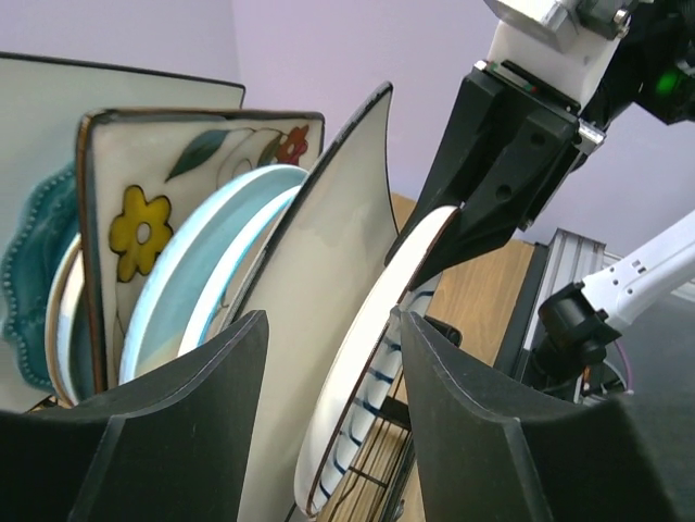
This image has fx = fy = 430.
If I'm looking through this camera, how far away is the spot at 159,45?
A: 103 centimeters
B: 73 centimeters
B
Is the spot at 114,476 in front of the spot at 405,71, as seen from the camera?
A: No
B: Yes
B
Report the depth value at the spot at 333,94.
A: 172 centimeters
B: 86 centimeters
B
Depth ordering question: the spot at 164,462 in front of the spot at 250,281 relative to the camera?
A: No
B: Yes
B
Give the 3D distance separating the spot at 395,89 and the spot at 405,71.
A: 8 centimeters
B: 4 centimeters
B
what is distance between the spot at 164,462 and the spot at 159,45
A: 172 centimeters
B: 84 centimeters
B
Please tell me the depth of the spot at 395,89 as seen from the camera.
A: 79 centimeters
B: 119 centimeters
A
